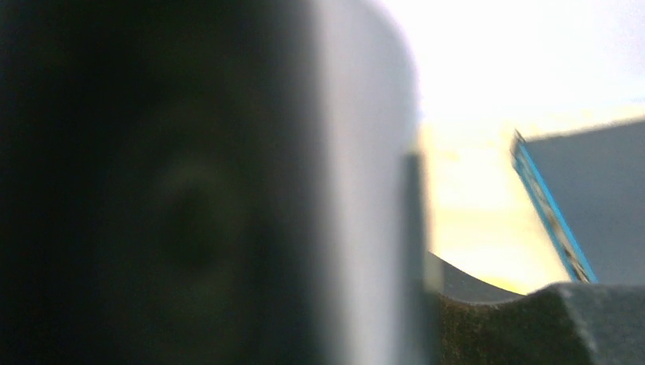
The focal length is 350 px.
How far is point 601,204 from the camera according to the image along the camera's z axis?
1.110 feet

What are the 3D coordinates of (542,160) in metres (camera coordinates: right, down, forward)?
(0.246, -0.024, 0.385)

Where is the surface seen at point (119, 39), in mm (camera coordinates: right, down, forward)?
(-66, -46, 113)

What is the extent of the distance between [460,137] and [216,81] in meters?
0.437

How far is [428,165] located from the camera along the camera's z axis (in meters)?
0.476

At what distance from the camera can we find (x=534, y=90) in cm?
48.7

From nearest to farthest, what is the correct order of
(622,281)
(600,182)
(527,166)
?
(622,281), (600,182), (527,166)

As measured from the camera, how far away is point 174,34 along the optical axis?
11.9cm

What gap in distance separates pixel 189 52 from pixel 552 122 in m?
0.499

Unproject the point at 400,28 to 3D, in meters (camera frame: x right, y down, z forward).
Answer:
(0.101, -0.202, 0.454)

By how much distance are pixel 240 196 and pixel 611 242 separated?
36.2 cm

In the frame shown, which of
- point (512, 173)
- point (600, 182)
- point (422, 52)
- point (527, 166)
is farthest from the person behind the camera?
point (422, 52)

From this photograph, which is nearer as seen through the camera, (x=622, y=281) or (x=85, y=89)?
(x=85, y=89)

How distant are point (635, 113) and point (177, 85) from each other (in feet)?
1.830

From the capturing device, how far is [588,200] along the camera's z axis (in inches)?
13.53

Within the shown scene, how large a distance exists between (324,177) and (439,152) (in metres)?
0.408

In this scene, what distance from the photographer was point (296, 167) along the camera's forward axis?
0.375 ft

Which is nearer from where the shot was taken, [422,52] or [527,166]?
[527,166]

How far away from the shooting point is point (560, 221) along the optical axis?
341mm

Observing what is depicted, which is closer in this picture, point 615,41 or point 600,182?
point 600,182

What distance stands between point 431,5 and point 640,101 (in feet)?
1.014

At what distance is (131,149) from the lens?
4.28 inches

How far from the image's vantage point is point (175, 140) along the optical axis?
0.373ft
